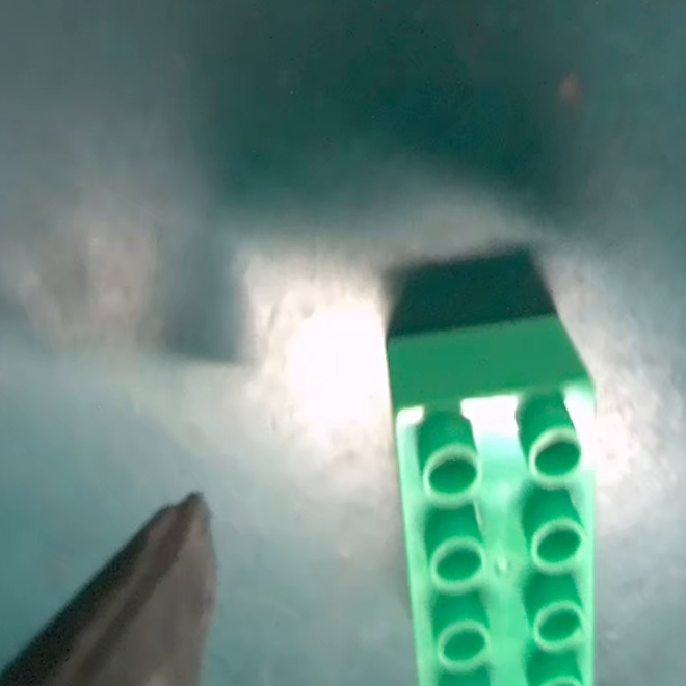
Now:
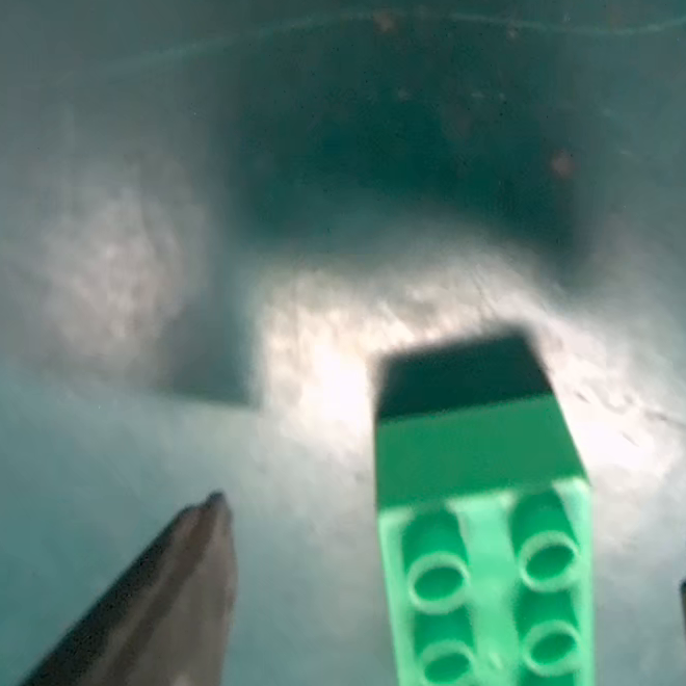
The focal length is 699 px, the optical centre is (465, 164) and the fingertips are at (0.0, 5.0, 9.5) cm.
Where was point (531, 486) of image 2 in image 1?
[539, 388]
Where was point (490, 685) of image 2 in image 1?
[496, 589]
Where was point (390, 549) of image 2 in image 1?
[405, 447]
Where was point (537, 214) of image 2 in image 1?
[544, 137]
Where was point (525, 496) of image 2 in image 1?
[533, 397]
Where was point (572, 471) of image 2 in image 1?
[577, 376]
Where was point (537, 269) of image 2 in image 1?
[542, 193]
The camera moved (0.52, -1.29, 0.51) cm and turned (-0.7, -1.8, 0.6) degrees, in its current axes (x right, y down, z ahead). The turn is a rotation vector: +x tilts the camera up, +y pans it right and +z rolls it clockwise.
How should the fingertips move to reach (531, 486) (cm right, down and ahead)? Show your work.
In image 1: (539, 388)
Lens distortion: small
Without the rotation = (539, 388) rotated by (0.7, 1.8, -0.6) degrees = (563, 379)
Parallax in y = 379 - 486 = -107 px
Pixels from centre = 379 - 164 = 215 px
Depth = (focal length * move down - pixels from centre * move ahead) / parallax = (699 * (-1.29) - 215 * 0.51) / (-107) = (-901.71 - 109.65) / (-107) = -1011.36 / (-107) = 9.5 cm
Right of the camera ≈ 0.9 cm
Down from the camera ≈ 4.1 cm
Offset = (right, down, depth) - fingertips = (0.9, 4.1, 9.5) - (0.0, 5.0, 9.5) = (0.9, -0.9, 0.0) cm
Would closing now pinch that exact spot? yes
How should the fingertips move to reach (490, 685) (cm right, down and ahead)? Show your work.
In image 1: (496, 589)
Lens distortion: small
Without the rotation = (496, 589) rotated by (0.7, 1.8, -0.6) degrees = (522, 578)
Parallax in y = 578 - 685 = -107 px
Pixels from centre = 578 - 164 = 414 px
Depth = (focal length * move down - pixels from centre * move ahead) / parallax = (699 * (-1.29) - 414 * 0.51) / (-107) = (-901.71 - 211.14) / (-107) = -1112.85 / (-107) = 10.4 cm
Right of the camera ≈ 0.4 cm
Down from the camera ≈ 7.3 cm
Offset = (right, down, depth) - fingertips = (0.4, 7.3, 10.4) - (0.0, 5.0, 9.5) = (0.4, 2.3, 0.9) cm
Would closing now pinch that exact spot? no
